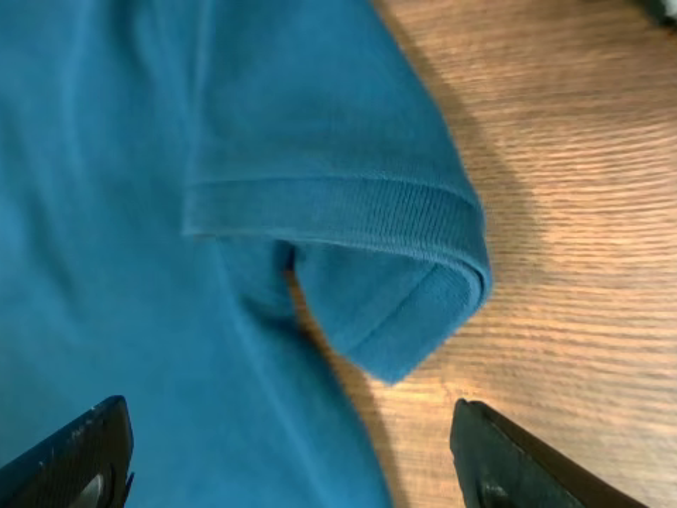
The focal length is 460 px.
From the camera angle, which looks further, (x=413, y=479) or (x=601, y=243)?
(x=413, y=479)

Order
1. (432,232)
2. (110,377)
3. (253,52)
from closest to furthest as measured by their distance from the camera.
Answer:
(432,232) < (253,52) < (110,377)

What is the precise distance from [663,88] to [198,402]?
0.204 metres

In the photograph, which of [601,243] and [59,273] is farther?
[59,273]

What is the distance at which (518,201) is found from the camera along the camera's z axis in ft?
0.524

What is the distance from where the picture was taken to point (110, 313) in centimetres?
20.4

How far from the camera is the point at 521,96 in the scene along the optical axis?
158 millimetres

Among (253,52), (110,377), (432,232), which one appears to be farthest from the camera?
(110,377)

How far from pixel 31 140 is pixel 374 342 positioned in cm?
19.1

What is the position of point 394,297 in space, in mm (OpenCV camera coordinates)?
(18, 14, 152)

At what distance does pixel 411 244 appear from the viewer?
137 millimetres

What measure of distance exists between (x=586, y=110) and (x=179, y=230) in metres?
0.157

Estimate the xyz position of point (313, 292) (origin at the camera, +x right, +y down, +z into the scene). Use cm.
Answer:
(-0.9, 1.4, 16.1)

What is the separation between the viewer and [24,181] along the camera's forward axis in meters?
0.213

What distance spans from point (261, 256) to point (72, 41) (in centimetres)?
14.0

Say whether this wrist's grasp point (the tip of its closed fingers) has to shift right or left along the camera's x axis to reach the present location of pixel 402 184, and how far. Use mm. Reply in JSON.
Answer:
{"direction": "right", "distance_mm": 27}

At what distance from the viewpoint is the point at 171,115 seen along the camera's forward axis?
0.189 m

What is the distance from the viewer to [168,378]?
198 mm

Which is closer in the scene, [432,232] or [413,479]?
[432,232]

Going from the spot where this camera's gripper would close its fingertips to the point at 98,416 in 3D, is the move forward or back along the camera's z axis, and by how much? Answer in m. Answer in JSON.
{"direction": "back", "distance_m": 0.017}

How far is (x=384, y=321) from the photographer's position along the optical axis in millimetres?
153

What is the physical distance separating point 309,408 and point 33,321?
149 millimetres

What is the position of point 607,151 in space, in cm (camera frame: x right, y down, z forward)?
(8.5, -3.3, 15.2)

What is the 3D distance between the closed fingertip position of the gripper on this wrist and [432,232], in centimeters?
6.9

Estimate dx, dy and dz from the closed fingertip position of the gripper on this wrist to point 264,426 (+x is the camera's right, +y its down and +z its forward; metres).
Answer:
(-0.023, 0.037, 0.093)

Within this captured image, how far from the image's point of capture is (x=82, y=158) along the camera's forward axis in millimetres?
203

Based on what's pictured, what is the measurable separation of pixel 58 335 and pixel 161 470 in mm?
83
